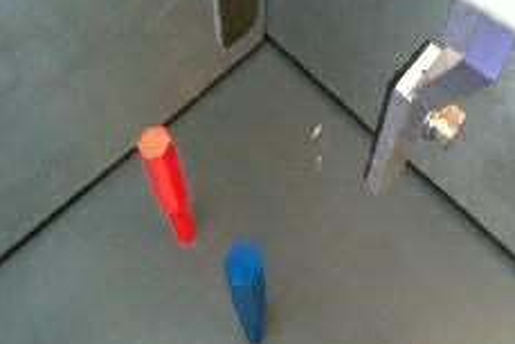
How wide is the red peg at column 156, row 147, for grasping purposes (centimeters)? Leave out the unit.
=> 2.0
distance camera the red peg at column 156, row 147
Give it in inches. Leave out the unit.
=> 9.5
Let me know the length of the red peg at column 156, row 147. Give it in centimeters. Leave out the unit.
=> 9.7
